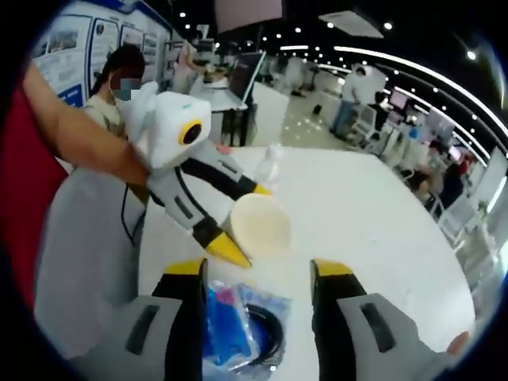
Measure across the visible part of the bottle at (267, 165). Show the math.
Actual size: about 4.2 cm
Edge pixels: (257, 164), (279, 168)
Size in pixels = sqrt((279 - 257)^2 + (168 - 164)^2) = 22 px
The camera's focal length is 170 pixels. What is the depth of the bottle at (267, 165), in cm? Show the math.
Distance = focal length * actual size / size in pixels = 170 * 4.2 / 22 = 32.5 cm
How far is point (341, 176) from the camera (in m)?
0.618
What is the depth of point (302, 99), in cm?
492.4
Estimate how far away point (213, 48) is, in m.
3.163
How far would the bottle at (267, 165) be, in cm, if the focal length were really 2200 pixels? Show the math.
Distance = focal length * actual size / size in pixels = 2200 * 4.2 / 22 = 420.0 cm
